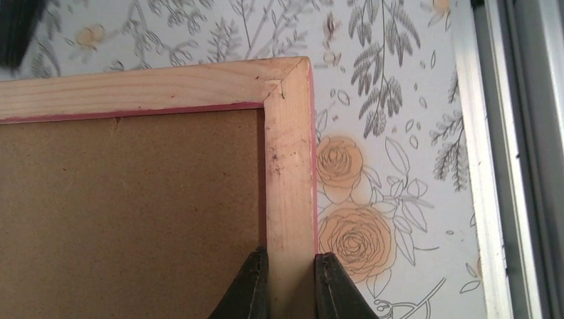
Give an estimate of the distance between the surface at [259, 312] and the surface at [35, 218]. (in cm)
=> 10
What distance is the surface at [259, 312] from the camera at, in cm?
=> 6
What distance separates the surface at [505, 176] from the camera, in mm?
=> 163
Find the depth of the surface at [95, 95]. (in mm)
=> 102
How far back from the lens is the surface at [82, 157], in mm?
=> 108
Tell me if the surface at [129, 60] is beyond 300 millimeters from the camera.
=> no
